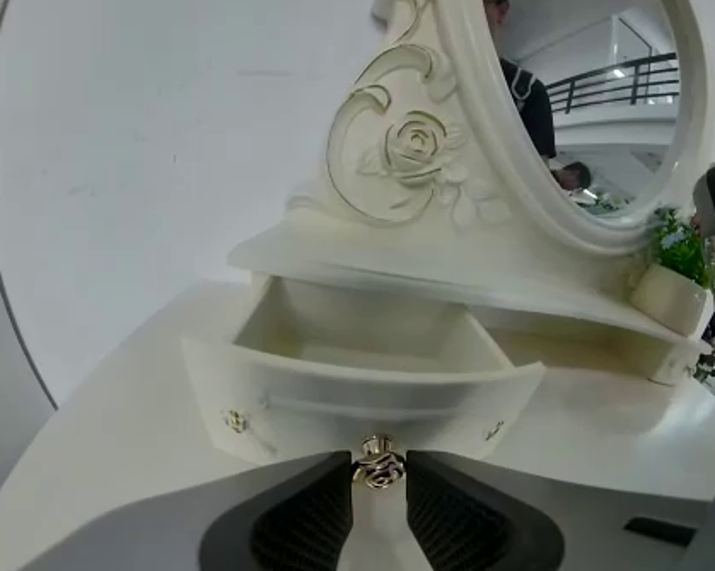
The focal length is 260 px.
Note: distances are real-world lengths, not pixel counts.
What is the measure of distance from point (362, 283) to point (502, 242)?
0.22 meters

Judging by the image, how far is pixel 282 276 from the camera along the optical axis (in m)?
0.17

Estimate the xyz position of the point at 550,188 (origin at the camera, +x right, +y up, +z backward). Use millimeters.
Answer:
(212, 118, -240)

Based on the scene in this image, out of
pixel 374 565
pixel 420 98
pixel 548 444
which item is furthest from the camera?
pixel 420 98

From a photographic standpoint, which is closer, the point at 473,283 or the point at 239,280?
the point at 473,283

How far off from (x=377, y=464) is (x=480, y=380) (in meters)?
0.06

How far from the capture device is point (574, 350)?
0.29m

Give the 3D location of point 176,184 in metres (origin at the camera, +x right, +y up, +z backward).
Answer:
(-0.223, 0.129, -0.286)

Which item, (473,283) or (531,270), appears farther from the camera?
(531,270)

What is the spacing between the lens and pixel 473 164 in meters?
0.25

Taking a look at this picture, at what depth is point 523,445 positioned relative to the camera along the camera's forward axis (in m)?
0.15

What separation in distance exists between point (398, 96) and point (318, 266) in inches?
7.93

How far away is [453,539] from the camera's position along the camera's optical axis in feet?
0.18

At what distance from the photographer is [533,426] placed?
17.0 cm

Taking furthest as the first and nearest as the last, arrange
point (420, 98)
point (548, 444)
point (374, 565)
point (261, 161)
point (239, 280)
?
point (239, 280) → point (261, 161) → point (420, 98) → point (548, 444) → point (374, 565)

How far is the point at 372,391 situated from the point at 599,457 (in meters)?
0.23

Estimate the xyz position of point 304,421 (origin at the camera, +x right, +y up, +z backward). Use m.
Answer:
(-0.023, -0.057, -0.098)

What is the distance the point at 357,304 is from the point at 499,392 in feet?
0.36

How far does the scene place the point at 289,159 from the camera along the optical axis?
0.28 m

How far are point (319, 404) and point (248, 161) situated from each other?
285 millimetres

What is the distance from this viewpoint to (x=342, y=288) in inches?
6.27

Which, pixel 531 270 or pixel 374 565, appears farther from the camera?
pixel 531 270

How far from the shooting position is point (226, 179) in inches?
11.22
